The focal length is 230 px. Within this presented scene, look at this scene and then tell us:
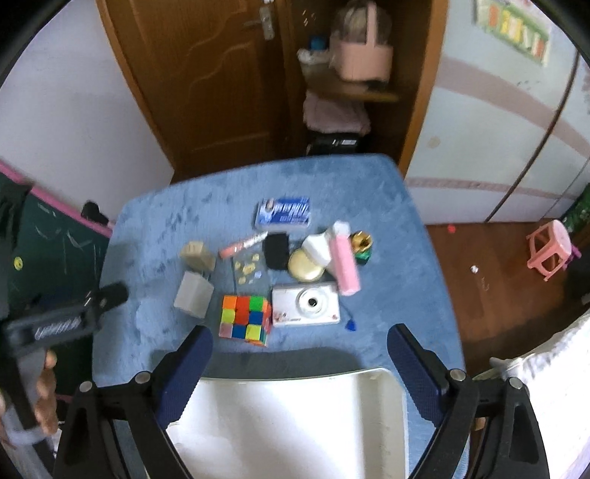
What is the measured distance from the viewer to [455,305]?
886mm

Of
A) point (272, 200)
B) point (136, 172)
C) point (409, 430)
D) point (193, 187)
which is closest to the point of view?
point (409, 430)

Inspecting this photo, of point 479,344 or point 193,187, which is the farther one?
point 479,344

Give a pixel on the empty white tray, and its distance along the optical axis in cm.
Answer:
(298, 422), 23.1 cm

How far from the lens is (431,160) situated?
2.416 ft

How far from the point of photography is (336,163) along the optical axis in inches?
17.91

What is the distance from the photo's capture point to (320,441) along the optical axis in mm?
214

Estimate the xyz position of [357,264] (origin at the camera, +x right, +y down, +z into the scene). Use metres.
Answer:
(0.094, 0.037, 0.339)

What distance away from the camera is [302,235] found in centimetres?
37.5

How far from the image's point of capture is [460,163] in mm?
733

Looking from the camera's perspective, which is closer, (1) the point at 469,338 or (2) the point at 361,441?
(2) the point at 361,441

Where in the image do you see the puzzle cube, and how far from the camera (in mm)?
[245,315], 265 mm

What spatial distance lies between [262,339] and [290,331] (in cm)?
5.1

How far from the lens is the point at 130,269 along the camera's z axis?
1.237 ft

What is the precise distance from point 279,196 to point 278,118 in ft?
3.29

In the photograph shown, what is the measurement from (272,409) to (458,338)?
0.29 m

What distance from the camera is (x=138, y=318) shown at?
32.4 cm

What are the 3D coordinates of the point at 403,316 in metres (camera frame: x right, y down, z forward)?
(0.153, 0.106, 0.291)

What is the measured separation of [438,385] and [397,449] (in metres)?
0.20
